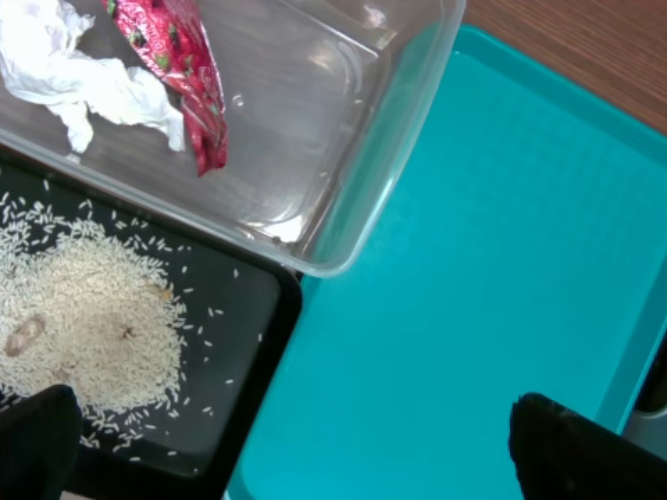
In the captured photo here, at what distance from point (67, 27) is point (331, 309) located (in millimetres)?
255

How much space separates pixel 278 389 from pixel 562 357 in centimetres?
24.2

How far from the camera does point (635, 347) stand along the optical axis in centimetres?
40.7

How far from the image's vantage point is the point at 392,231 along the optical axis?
0.35 metres

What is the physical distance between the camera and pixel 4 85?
282 mm

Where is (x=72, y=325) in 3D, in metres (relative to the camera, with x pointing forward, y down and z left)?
(0.300, 0.053, 0.182)

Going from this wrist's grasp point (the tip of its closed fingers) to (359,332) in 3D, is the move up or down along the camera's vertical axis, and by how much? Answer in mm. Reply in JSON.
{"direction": "down", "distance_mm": 30}

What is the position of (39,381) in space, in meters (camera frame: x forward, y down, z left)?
(0.296, 0.091, 0.204)

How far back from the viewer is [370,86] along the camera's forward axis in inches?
13.41

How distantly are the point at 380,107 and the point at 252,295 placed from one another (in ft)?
0.54

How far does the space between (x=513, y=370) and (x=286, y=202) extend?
0.23 meters

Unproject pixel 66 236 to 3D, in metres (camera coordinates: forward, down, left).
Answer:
(0.298, -0.009, 0.185)

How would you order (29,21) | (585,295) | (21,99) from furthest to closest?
(585,295), (21,99), (29,21)

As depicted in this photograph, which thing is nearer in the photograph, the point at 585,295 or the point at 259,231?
the point at 259,231

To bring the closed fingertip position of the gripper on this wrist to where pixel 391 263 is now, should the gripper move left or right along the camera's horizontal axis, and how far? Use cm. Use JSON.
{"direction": "right", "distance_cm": 5.3}

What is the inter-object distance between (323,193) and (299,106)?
0.07 meters

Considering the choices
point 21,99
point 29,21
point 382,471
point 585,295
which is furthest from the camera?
point 585,295

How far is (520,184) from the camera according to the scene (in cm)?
37.9

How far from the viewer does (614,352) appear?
0.41m

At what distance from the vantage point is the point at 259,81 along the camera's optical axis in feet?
1.07

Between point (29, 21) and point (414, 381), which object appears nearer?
point (29, 21)

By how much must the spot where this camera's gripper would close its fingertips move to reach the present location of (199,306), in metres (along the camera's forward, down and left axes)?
(0.227, 0.007, 0.089)

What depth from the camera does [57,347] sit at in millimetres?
298

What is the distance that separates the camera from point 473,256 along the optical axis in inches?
14.67

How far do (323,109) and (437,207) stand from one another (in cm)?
11.7

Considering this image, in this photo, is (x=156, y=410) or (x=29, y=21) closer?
(x=29, y=21)

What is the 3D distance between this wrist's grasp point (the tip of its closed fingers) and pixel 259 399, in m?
0.24
